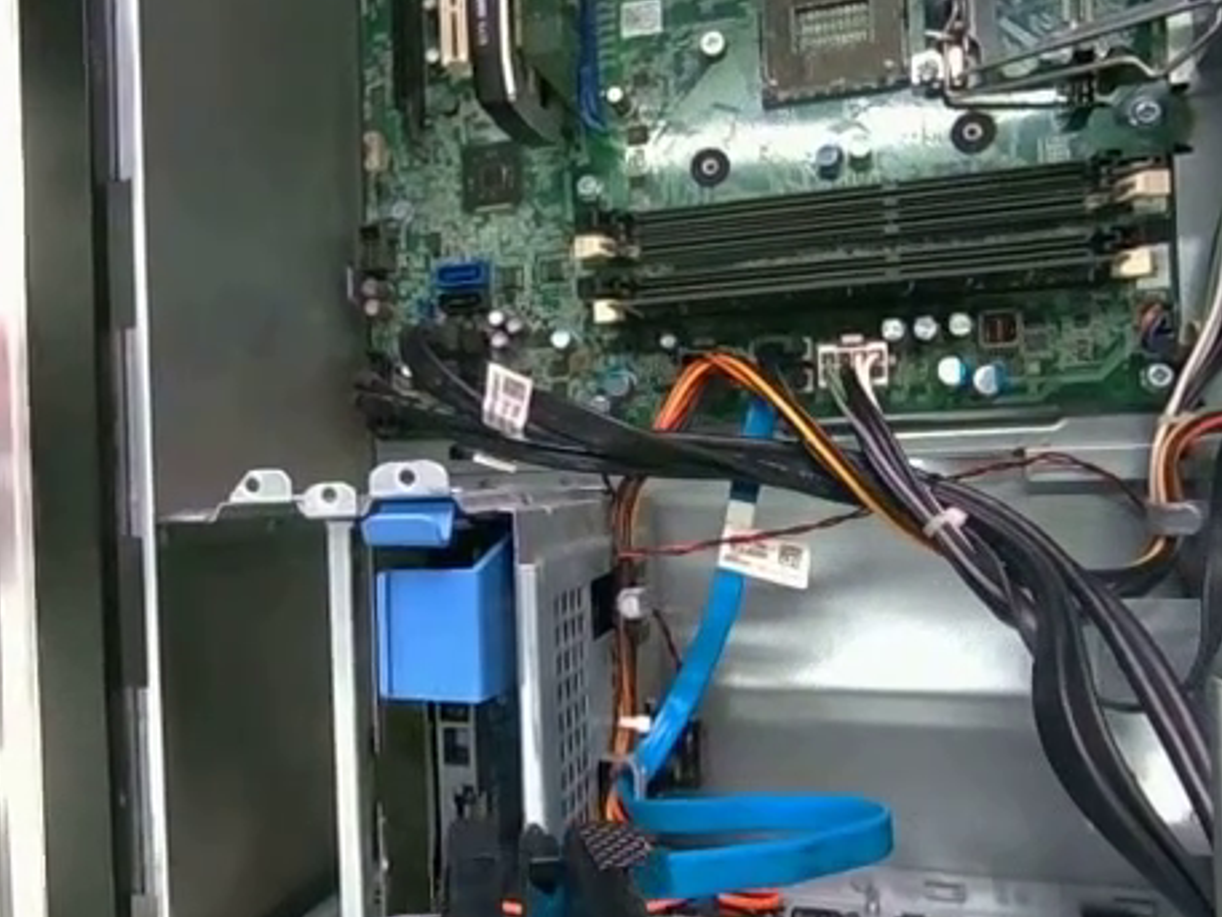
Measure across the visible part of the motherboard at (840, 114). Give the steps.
True span ≈ 25.1 cm
Edges: (364, 114), (1183, 114)
Apparent span = 1183 - 364 = 819 px
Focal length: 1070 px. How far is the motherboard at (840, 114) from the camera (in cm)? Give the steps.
Depth = focal length · true span / apparent span = 1070 · 25.1 / 819 = 32.8 cm
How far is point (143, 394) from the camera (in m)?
0.23
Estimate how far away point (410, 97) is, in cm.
36.3
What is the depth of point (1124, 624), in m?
0.23
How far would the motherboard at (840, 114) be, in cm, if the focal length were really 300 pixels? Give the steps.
Depth = focal length · true span / apparent span = 300 · 25.1 / 819 = 9.2 cm
